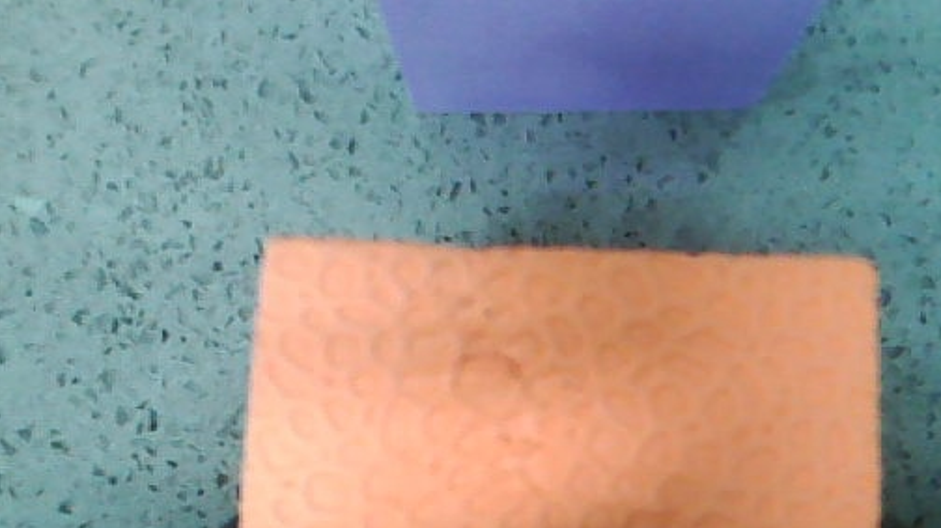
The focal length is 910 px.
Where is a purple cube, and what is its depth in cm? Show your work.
Pixel: (521, 10)
Opposite edges: (383, 10), (816, 10)
Apparent span = 816 - 383 = 433 px
Actual span ≈ 5.8 cm
Depth = focal length * actual span / apparent span = 910 * 5.8 / 433 = 12.2 cm
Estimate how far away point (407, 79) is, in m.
0.147
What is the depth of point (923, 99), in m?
0.166
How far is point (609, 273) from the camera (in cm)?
8.7
